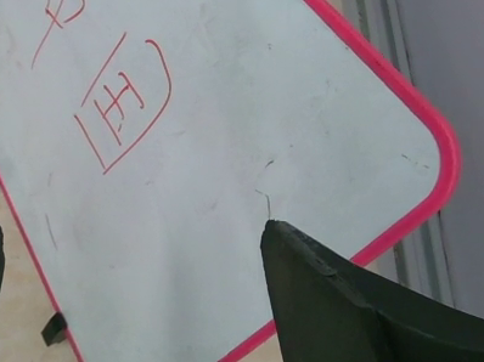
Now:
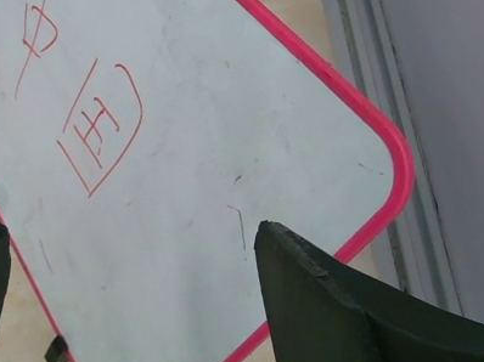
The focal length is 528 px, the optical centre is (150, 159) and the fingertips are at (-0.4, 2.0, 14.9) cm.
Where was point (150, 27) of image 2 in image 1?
[187, 3]
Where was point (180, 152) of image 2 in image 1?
[209, 133]
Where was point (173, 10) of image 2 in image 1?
out of view
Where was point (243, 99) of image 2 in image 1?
[283, 82]
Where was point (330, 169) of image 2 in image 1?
[371, 159]
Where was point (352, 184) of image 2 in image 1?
[393, 175]
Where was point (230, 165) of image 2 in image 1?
[262, 150]
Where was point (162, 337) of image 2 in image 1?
[171, 319]
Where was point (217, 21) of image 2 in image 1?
[261, 1]
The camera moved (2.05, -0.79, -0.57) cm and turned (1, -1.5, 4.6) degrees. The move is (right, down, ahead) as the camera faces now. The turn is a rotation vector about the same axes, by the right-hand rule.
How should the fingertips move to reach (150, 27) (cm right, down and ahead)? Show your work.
In image 1: (187, 3)
Lens distortion: small
With the camera's turn undone = (187, 3) rotated by (-1, 1.5, -4.6) degrees = (188, 10)
Shift in x = 188 - 150 = 38 px
Pixels from centre = 188 - 150 = 38 px
Depth = (focal length * move right - pixels from centre * move ahead) / shift = (528 * 2.05 - 38 * (-0.57)) / 38 = (1082.4 - (-21.66)) / 38 = 1104.06 / 38 = 29.1 cm
Right of the camera = (x - centre x) * depth / focal length = (150 - 150) * 29.1 / 528 = 0.0 cm
Down from the camera = (y - centre y) * depth / focal length = (27 - 159) * 29.1 / 528 = -7.3 cm
Offset = (right, down, depth) - fingertips = (0.0, -7.3, 29.1) - (-0.4, 2.0, 14.9) = (0.4, -9.3, 14.2) cm
If I closed now, would that point be between the fingertips? no
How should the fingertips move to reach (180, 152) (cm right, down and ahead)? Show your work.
In image 1: (209, 133)
Lens distortion: small
With the camera's turn undone = (209, 133) rotated by (-1, 1.5, -4.6) degrees = (221, 137)
Shift in x = 221 - 180 = 41 px
Pixels from centre = 221 - 150 = 71 px
Depth = (focal length * move right - pixels from centre * move ahead) / shift = (528 * 2.05 - 71 * (-0.57)) / 41 = (1082.4 - (-40.47)) / 41 = 1122.87 / 41 = 27.4 cm
Right of the camera = (x - centre x) * depth / focal length = (180 - 150) * 27.4 / 528 = 1.6 cm
Down from the camera = (y - centre y) * depth / focal length = (152 - 159) * 27.4 / 528 = -0.4 cm
Offset = (right, down, depth) - fingertips = (1.6, -0.4, 27.4) - (-0.4, 2.0, 14.9) = (2.0, -2.4, 12.5) cm
If I closed now, would that point be between the fingertips? no
